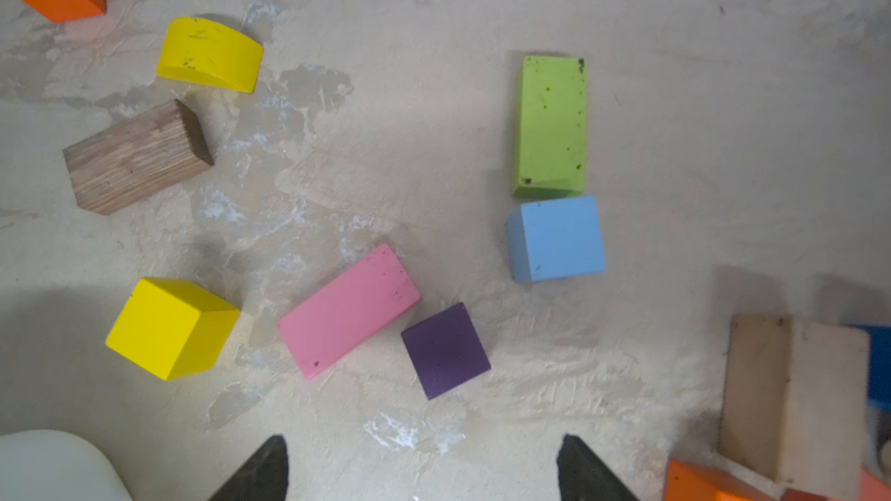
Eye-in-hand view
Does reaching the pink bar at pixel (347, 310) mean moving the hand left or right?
Left
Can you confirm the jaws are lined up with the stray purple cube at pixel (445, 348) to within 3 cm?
Yes
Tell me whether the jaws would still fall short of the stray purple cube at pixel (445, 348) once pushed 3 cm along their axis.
Yes
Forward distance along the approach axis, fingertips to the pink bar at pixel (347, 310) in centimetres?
7.1 cm
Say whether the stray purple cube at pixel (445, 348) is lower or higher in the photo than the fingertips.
Higher
